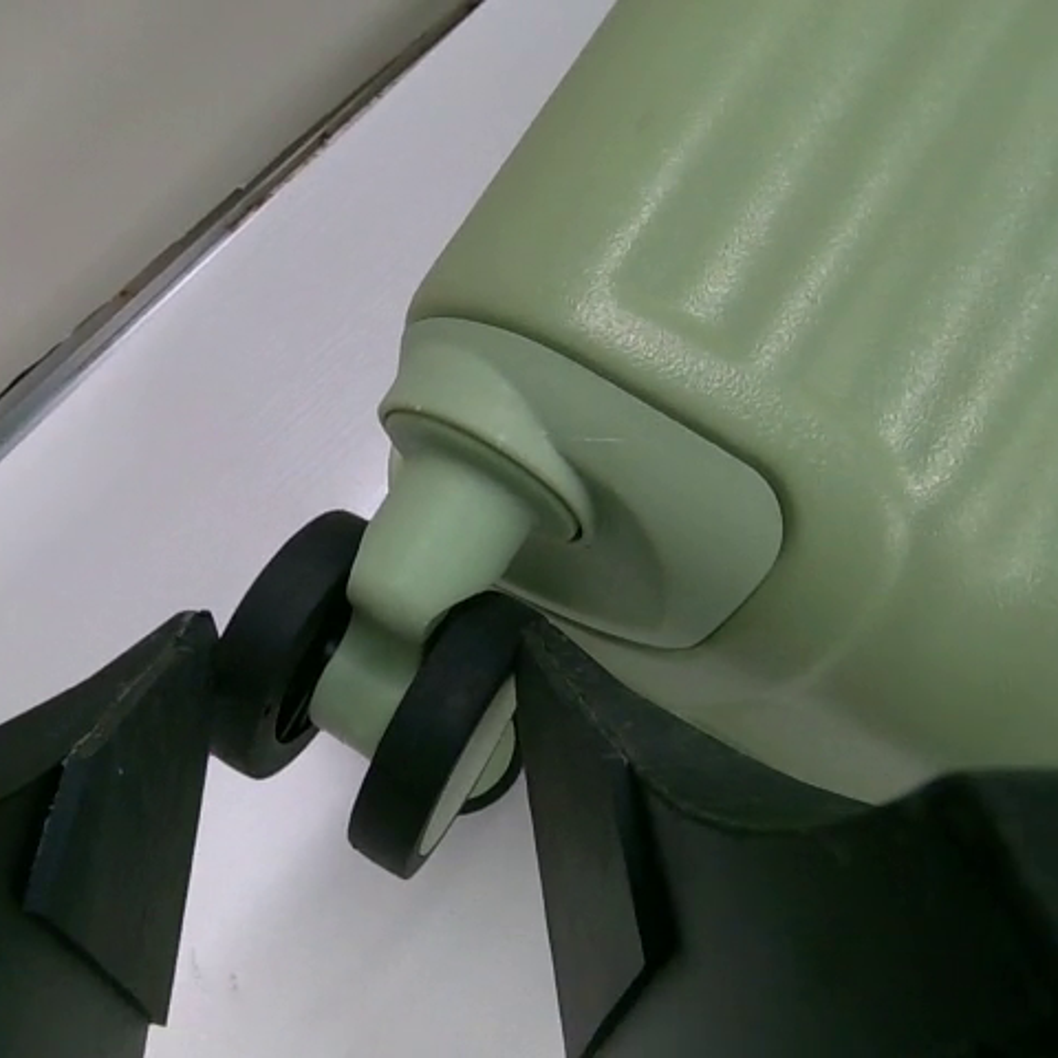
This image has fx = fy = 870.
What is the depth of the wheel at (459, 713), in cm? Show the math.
True span ≈ 5.0 cm
Edges: (386, 868), (514, 599)
Apparent span = √((514 - 386)² + (868 - 599)²) = 298 px
Depth = focal length × true span / apparent span = 870 × 5.0 / 298 = 14.6 cm
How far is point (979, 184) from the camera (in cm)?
13.6
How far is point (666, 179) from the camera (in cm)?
13.5
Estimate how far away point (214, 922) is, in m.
0.342
